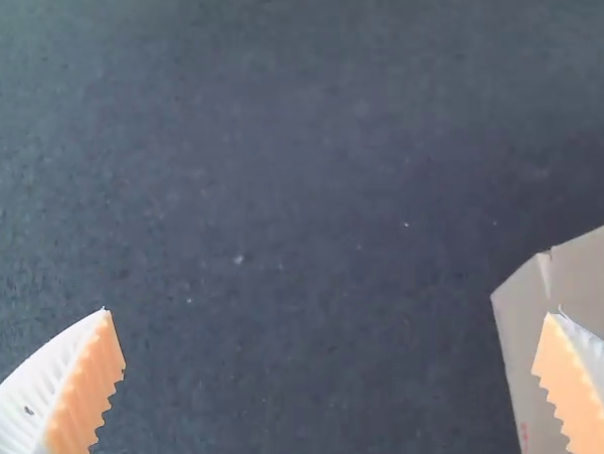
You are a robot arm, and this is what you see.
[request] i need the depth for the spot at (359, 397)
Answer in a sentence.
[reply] In this image, the depth of the spot at (359, 397) is roughly 27.8 cm.
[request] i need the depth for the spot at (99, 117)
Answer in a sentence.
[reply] In this image, the depth of the spot at (99, 117) is roughly 35.2 cm.
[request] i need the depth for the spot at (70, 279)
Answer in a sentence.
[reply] In this image, the depth of the spot at (70, 279) is roughly 31.3 cm.
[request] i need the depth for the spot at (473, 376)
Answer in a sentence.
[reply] In this image, the depth of the spot at (473, 376) is roughly 27.6 cm.
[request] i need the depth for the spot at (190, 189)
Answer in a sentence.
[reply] In this image, the depth of the spot at (190, 189) is roughly 32.6 cm.
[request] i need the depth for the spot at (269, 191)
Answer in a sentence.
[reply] In this image, the depth of the spot at (269, 191) is roughly 32.1 cm.
